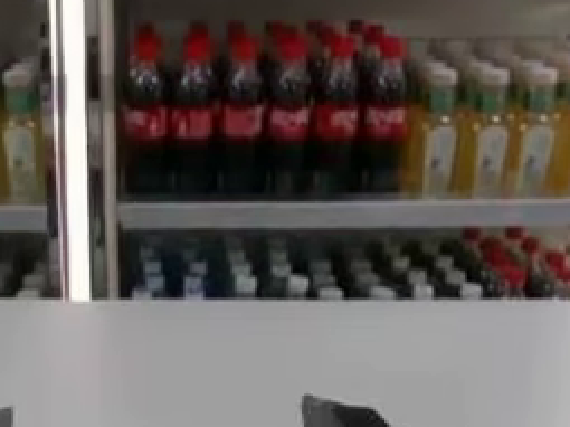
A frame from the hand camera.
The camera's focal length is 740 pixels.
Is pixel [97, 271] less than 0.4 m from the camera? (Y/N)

N

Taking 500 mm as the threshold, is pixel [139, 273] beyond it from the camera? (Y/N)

Y

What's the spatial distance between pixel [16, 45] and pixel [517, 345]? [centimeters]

Close to 112.0 cm.

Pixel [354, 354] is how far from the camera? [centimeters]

Around 52.3 cm.

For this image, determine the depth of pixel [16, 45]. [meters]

Close to 1.354 m.

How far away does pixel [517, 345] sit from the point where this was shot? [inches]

21.8 in or so.

